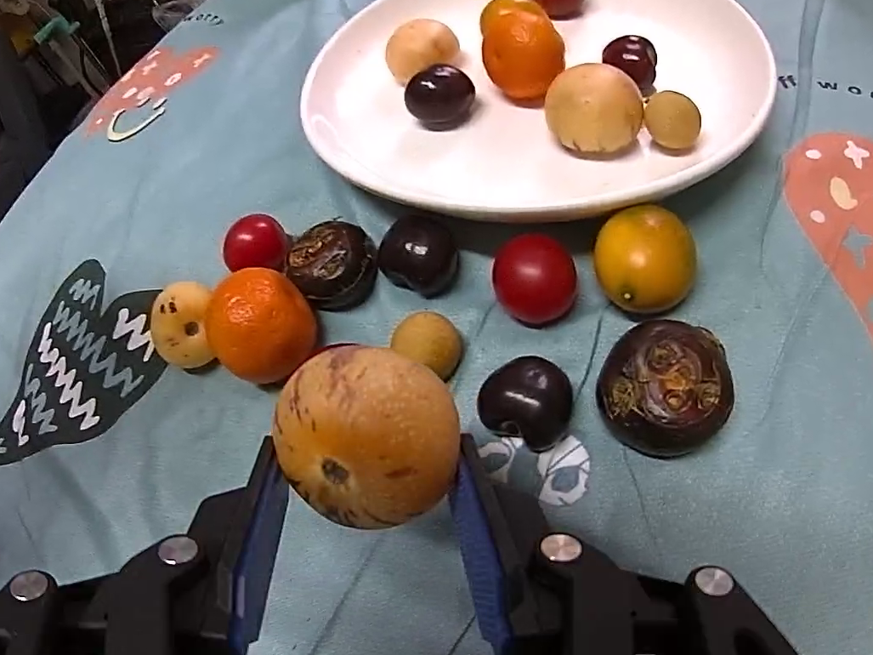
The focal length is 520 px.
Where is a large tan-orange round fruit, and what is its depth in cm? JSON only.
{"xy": [366, 437], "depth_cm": 9.9}
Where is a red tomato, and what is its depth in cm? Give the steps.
Position in the image: (535, 278)
Edges: (523, 234), (546, 325)
Apparent size = sqrt((546 - 523)**2 + (325 - 234)**2) = 94 px
Real size ~ 3.4 cm
Depth = focal length * real size / apparent size = 520 * 3.4 / 94 = 18.8 cm
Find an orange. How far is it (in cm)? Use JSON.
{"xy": [522, 53], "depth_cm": 21.7}
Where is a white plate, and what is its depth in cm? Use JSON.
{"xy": [702, 138], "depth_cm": 18.9}
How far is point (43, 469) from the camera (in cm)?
23.2
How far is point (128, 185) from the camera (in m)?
0.344
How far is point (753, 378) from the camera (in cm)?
14.6
